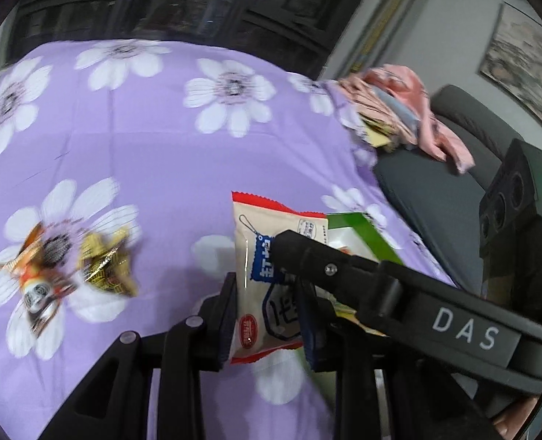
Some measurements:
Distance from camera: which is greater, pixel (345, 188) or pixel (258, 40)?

Pixel (258, 40)

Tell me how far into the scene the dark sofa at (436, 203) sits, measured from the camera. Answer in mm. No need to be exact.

Roughly 630 millimeters

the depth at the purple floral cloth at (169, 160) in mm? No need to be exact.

Roughly 368 millimeters

